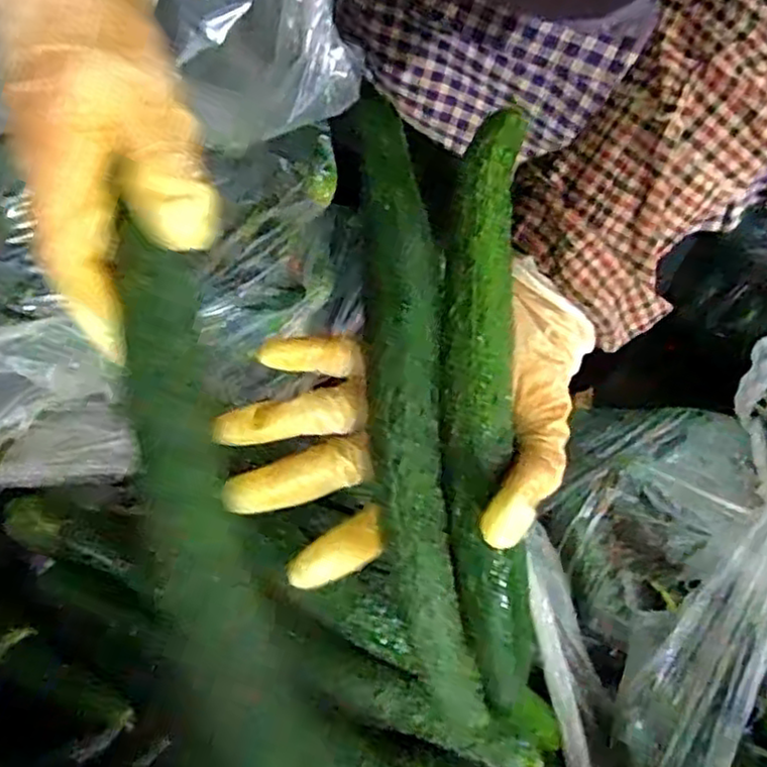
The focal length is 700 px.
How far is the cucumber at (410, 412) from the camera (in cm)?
30.1
